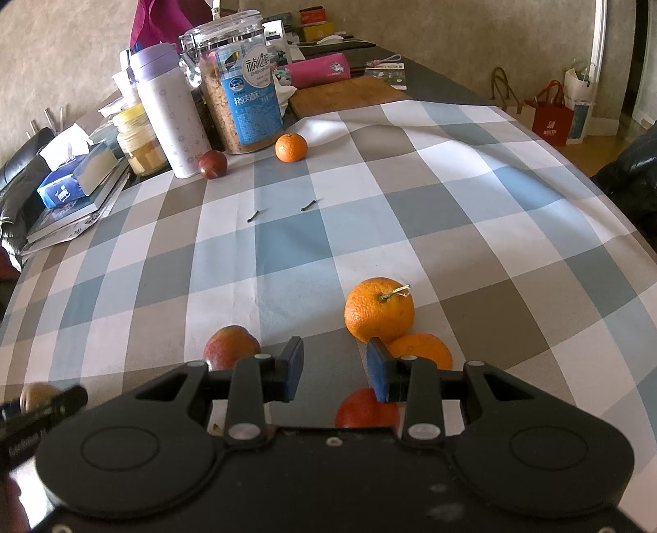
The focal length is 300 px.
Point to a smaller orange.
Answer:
(423,349)

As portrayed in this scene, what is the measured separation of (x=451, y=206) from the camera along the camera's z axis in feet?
0.87

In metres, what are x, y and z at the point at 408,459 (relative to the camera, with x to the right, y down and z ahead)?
(0.015, 0.036, 0.048)

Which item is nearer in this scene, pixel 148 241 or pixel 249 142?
pixel 148 241

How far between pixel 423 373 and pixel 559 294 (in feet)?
0.61

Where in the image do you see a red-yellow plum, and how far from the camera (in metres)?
(230, 347), 0.172 metres

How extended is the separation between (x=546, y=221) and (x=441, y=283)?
0.455 ft

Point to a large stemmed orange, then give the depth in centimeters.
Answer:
(379, 310), 17.2 centimeters

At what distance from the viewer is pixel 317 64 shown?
1.632 ft

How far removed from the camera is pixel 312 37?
1037 mm

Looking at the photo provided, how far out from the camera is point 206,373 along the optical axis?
82 millimetres

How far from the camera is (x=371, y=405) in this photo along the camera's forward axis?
0.14 metres

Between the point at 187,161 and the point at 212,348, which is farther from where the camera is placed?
the point at 187,161

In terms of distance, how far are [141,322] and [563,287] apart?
35.7 centimetres

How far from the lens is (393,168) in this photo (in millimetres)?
315

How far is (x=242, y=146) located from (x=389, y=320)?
1.033ft

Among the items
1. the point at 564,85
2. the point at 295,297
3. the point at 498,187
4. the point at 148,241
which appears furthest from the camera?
the point at 564,85

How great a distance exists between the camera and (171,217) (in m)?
0.32

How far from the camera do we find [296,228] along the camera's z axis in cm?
27.5

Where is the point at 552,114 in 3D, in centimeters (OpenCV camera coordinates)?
(142.8, -98.2, 139.1)
